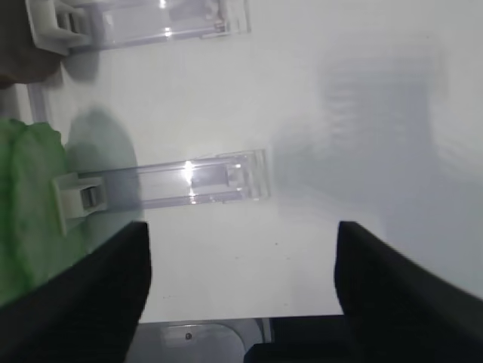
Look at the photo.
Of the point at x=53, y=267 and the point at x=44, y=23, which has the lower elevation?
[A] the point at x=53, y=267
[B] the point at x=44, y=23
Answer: B
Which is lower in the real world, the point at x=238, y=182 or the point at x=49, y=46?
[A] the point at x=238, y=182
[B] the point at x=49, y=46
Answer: A
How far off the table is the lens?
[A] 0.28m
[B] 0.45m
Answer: A
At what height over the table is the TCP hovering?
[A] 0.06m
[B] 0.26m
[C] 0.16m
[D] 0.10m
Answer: C
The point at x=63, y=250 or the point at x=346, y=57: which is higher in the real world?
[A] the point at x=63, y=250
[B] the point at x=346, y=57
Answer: A
